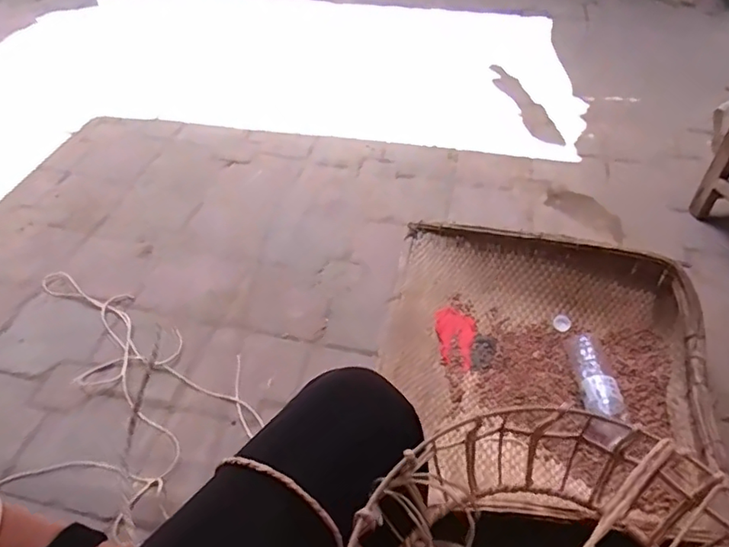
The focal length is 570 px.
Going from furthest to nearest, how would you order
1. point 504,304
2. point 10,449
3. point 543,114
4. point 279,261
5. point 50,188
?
point 543,114, point 50,188, point 279,261, point 504,304, point 10,449

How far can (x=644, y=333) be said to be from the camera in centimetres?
114.9

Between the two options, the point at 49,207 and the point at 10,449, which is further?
the point at 49,207

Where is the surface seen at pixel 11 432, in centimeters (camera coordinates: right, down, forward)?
(-62.0, 28.0, 99.4)

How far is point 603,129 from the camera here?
1.827 meters

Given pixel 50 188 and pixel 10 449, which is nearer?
pixel 10 449

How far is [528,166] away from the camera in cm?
163.3

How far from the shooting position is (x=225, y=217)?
144.4cm

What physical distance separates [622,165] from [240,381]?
1240 millimetres

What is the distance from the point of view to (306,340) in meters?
1.141

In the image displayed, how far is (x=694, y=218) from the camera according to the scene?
1482mm

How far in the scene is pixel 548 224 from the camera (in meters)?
1.450

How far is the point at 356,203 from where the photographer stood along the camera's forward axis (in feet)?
4.868

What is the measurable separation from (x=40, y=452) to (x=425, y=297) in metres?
0.764

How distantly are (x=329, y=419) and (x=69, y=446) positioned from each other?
2.326ft

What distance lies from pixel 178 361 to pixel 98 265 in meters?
0.386

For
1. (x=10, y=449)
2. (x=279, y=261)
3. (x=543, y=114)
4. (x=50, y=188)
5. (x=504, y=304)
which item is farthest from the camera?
(x=543, y=114)

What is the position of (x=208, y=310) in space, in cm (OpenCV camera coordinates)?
(-32.2, 7.7, 117.7)

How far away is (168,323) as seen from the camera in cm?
115.7

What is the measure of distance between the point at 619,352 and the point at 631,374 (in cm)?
5.4

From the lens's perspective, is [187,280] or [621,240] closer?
[187,280]

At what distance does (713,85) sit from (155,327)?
2045 millimetres

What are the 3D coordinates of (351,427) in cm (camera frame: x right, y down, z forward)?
(-1.1, 13.0, 48.5)
